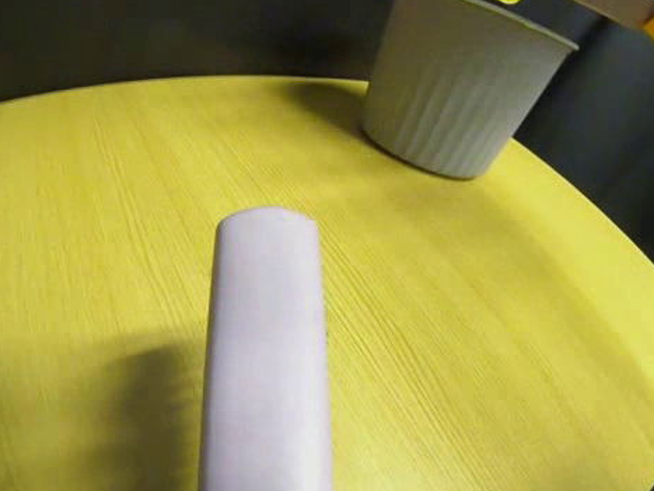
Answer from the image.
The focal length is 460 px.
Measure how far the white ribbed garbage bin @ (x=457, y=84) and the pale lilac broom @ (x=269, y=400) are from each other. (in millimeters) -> 429
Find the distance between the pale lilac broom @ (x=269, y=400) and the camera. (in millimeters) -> 113
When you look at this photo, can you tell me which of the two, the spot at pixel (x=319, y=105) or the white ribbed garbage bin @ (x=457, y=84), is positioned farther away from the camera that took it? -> spot at pixel (x=319, y=105)
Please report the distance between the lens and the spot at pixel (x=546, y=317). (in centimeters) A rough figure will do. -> 38
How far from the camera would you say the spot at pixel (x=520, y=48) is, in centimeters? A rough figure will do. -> 37
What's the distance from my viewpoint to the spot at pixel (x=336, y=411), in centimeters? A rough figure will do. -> 25
